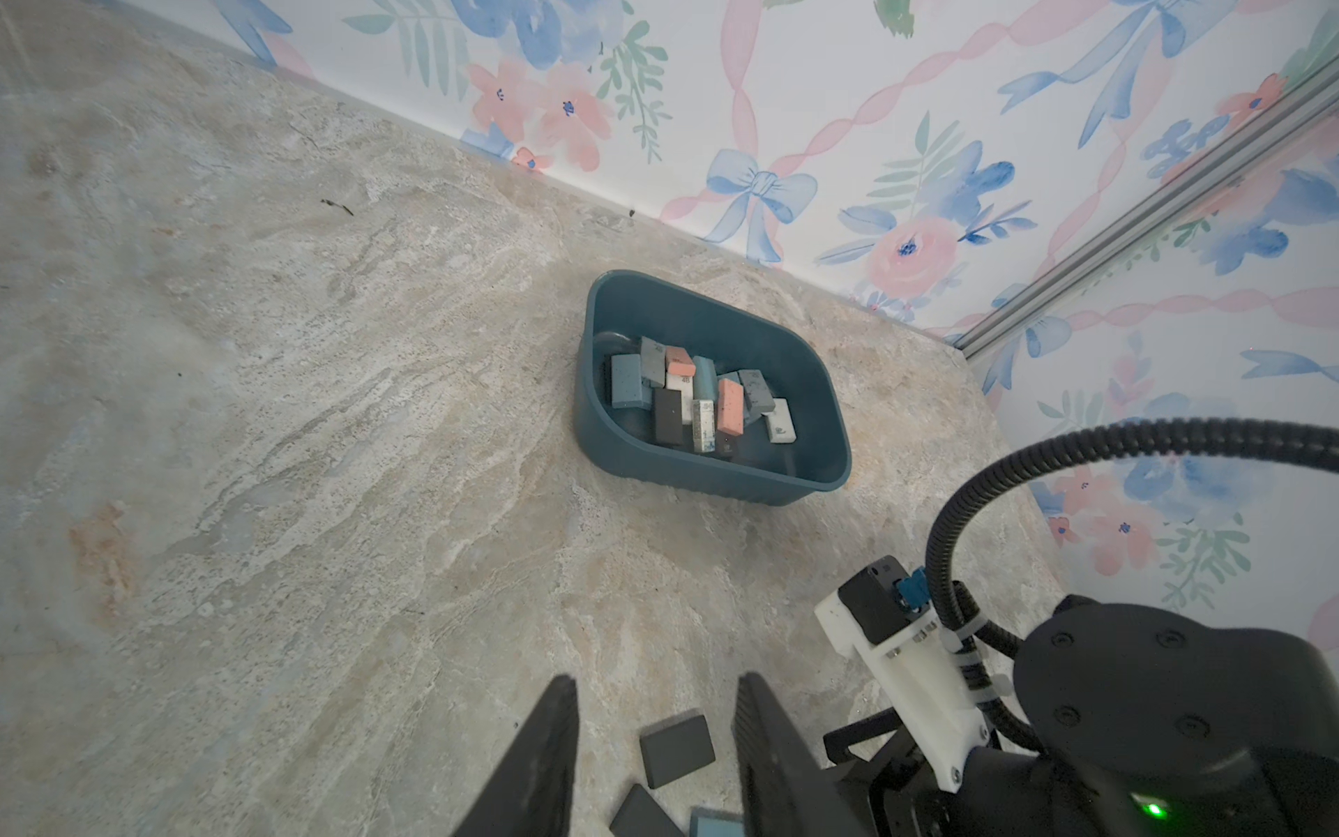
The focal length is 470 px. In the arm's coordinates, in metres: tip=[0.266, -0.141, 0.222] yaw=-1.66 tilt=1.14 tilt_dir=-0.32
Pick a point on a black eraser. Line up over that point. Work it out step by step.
Black eraser: at (676, 751)
Where the gripper would land: (482, 748)
Gap right in the image ≈ 0.111 m
Gap up in the image ≈ 0.001 m
Image right, in the arm's axes = (cos(yaw), sin(yaw)) = (cos(-1.66), sin(-1.66)) = (-0.089, -0.996)
Image up, in the arm's axes = (-sin(yaw), cos(yaw)) = (0.996, -0.089)
Move = gap right × image right + gap up × image up = 0.111 × (-0.089, -0.996) + 0.001 × (0.996, -0.089) = (-0.009, -0.111) m
New position = tip + move = (0.266, -0.141) + (-0.009, -0.111) = (0.257, -0.252) m
Distance to move = √((-0.009)² + (-0.111)²) = 0.111 m
Already lined up (within 0.02 m)? 0.111 ≥ 0.02, so no
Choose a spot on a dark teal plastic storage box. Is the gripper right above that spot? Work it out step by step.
Dark teal plastic storage box: at (639, 306)
Where the gripper would land: (482, 748)
Gap right in the image ≈ 0.060 m
Gap up in the image ≈ 0.307 m
Image right, in the arm's axes = (cos(yaw), sin(yaw)) = (cos(-1.66), sin(-1.66)) = (-0.089, -0.996)
Image up, in the arm's axes = (-sin(yaw), cos(yaw)) = (0.996, -0.089)
Move = gap right × image right + gap up × image up = 0.060 × (-0.089, -0.996) + 0.307 × (0.996, -0.089) = (0.300, -0.087) m
New position = tip + move = (0.266, -0.141) + (0.300, -0.087) = (0.566, -0.228) m
Distance to move = √(0.300² + (-0.087)²) = 0.312 m
Lined up (within 0.02 m)? 0.312 ≥ 0.02, so no
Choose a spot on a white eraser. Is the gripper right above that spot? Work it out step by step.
White eraser: at (778, 420)
Where the gripper would land: (482, 748)
Gap right in the image ≈ 0.226 m
Gap up in the image ≈ 0.262 m
Image right, in the arm's axes = (cos(yaw), sin(yaw)) = (cos(-1.66), sin(-1.66)) = (-0.089, -0.996)
Image up, in the arm's axes = (-sin(yaw), cos(yaw)) = (0.996, -0.089)
Move = gap right × image right + gap up × image up = 0.226 × (-0.089, -0.996) + 0.262 × (0.996, -0.089) = (0.241, -0.248) m
New position = tip + move = (0.266, -0.141) + (0.241, -0.248) = (0.507, -0.389) m
Distance to move = √(0.241² + (-0.248)²) = 0.346 m
Lined up (within 0.02 m)? 0.346 ≥ 0.02, so no
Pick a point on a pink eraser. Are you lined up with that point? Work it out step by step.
Pink eraser: at (732, 393)
Where the gripper would land: (482, 748)
Gap right in the image ≈ 0.156 m
Gap up in the image ≈ 0.253 m
Image right, in the arm's axes = (cos(yaw), sin(yaw)) = (cos(-1.66), sin(-1.66)) = (-0.089, -0.996)
Image up, in the arm's axes = (-sin(yaw), cos(yaw)) = (0.996, -0.089)
Move = gap right × image right + gap up × image up = 0.156 × (-0.089, -0.996) + 0.253 × (0.996, -0.089) = (0.238, -0.178) m
New position = tip + move = (0.266, -0.141) + (0.238, -0.178) = (0.504, -0.319) m
Distance to move = √(0.238² + (-0.178)²) = 0.297 m
Lined up (within 0.02 m)? 0.297 ≥ 0.02, so no
